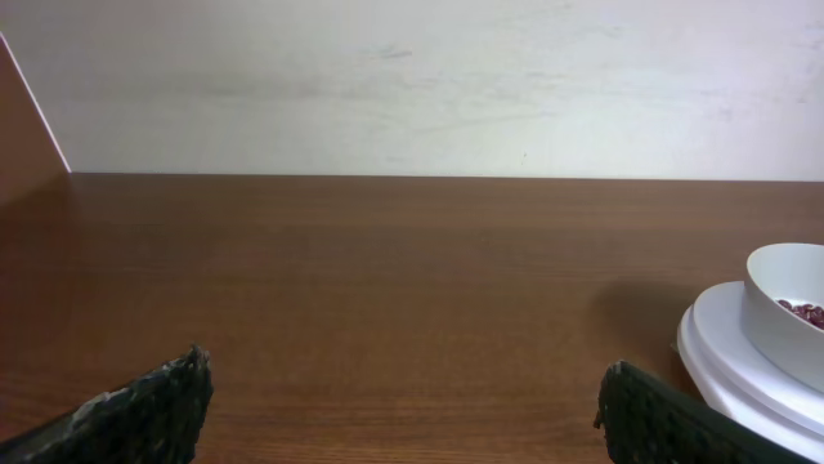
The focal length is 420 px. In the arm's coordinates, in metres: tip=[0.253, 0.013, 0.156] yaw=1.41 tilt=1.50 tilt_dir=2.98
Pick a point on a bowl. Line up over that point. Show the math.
Bowl: pixel (786, 264)
Spot straight below the gripper: below the picture
Offset right in the picture: about 0.273 m
Offset up in the picture: about 0.185 m
Picture right, in the arm's axes = (cos(yaw), sin(yaw)) = (cos(1.41), sin(1.41)) = (0.160, 0.987)
Picture up, in the arm's axes = (-sin(yaw), cos(yaw)) = (-0.987, 0.160)
Move = offset right * picture right + offset up * picture up = 0.273 * (0.160, 0.987) + 0.185 * (-0.987, 0.160) = (-0.139, 0.299) m
New position = tip + move = (0.253, 0.013) + (-0.139, 0.299) = (0.114, 0.312) m
Distance to move = sqrt((-0.139)^2 + 0.299^2) = 0.330 m
Lined up to begin with (within 0.02 m)? 0.330 >= 0.02, so no
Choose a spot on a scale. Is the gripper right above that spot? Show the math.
Scale: pixel (748, 388)
Spot straight below the gripper: below the picture
Offset right in the picture: about 0.206 m
Offset up in the picture: about 0.107 m
Picture right, in the arm's axes = (cos(yaw), sin(yaw)) = (cos(1.41), sin(1.41)) = (0.160, 0.987)
Picture up, in the arm's axes = (-sin(yaw), cos(yaw)) = (-0.987, 0.160)
Move = offset right * picture right + offset up * picture up = 0.206 * (0.160, 0.987) + 0.107 * (-0.987, 0.160) = (-0.073, 0.220) m
New position = tip + move = (0.253, 0.013) + (-0.073, 0.220) = (0.180, 0.233) m
Distance to move = sqrt((-0.073)^2 + 0.220^2) = 0.232 m
Lined up (within 0.02 m)? 0.232 >= 0.02, so no
